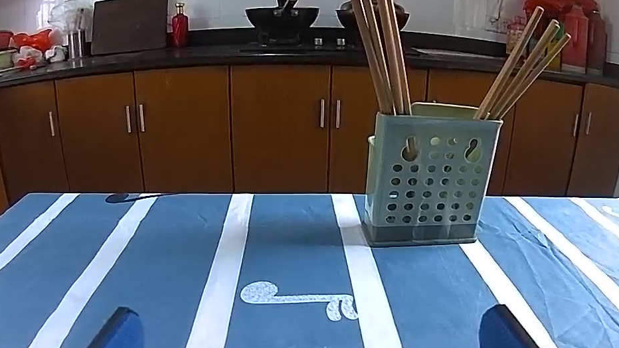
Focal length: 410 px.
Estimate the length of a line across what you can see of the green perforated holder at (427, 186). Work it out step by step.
Actual span ≈ 15.9 cm
Edges: (427, 243), (437, 103)
Span in the image = √((437 - 427)² + (243 - 103)²) = 140 px
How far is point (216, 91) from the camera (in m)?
1.503
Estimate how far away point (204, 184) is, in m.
1.650
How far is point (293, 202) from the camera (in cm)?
54.5
